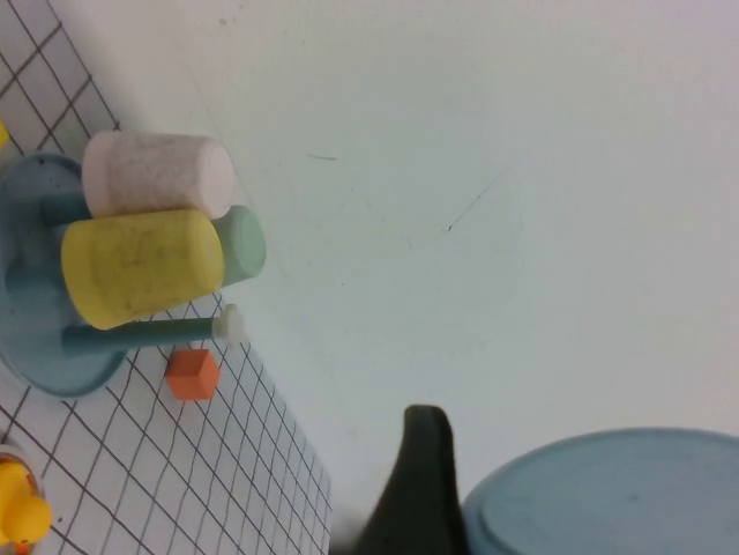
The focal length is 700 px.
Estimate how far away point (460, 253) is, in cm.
78.7
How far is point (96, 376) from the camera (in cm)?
62.0
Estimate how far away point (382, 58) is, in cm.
65.6
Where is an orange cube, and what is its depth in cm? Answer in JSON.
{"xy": [193, 372], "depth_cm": 72.5}
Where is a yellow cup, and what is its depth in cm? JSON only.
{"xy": [132, 266], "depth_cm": 49.4}
